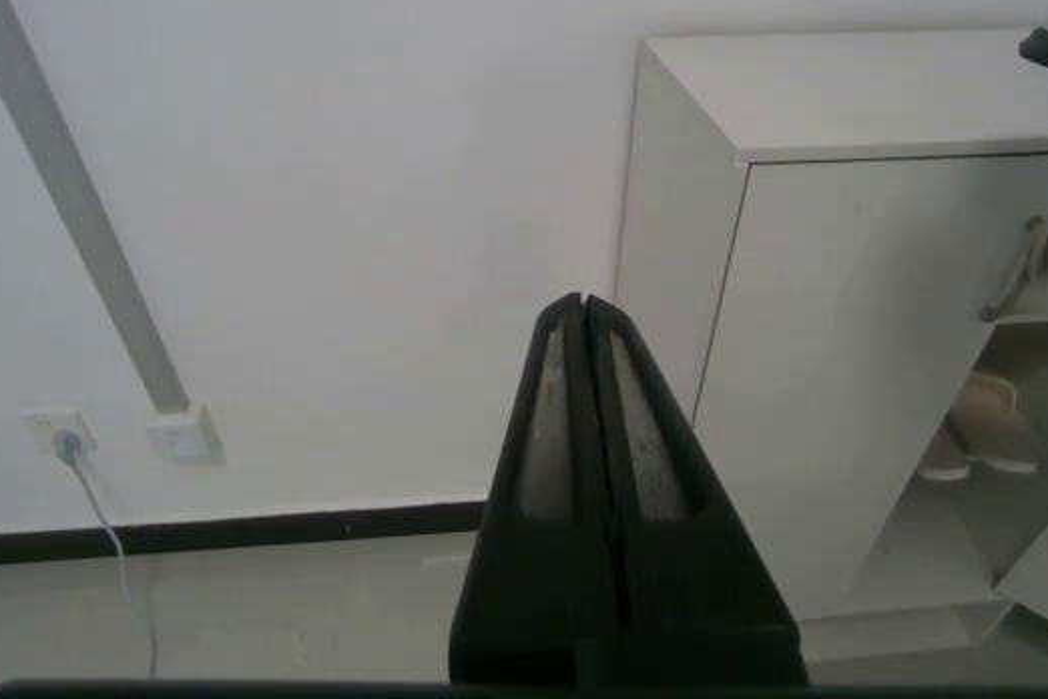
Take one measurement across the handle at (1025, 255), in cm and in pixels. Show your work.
Real size ≈ 9.1 cm
Endpoints: (994, 320), (1044, 219)
Size in the image = √((1044 − 994)² + (320 − 219)²) = 113 px
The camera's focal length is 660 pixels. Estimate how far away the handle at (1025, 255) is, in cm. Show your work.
Depth = focal length × real size ÷ size in the image = 660 × 9.1 ÷ 113 = 53.2 cm
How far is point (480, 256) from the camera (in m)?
0.800
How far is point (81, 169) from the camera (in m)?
0.694
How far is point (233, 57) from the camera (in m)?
0.640
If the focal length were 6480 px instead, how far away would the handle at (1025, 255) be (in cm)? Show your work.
Depth = focal length × real size ÷ size in the image = 6480 × 9.1 ÷ 113 = 521.8 cm
